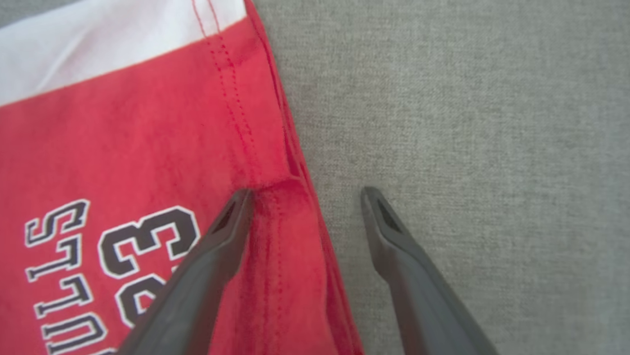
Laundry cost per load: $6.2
(1) How far is pixel (173, 50) from me, looking through this camera, in centimeters?
Solution: 12 cm
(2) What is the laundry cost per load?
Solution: The laundry cost is $6.2 per load.
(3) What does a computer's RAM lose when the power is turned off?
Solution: Its stored data
(4) Distance of the point at (239, 61) from the lens, in centimeters?
Solution: 12 cm
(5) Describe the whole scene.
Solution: A red piece of clothing with a white band and printed letters and numbers lies on the left side of a plain grey woven surface. Two dark gripper fingers reach in from the bottom, one over the garment and one over the grey surface beside its edge.
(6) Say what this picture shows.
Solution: A red garment with black and white lettering lies on a grey fabric surface, with two dark gripper fingers over it.
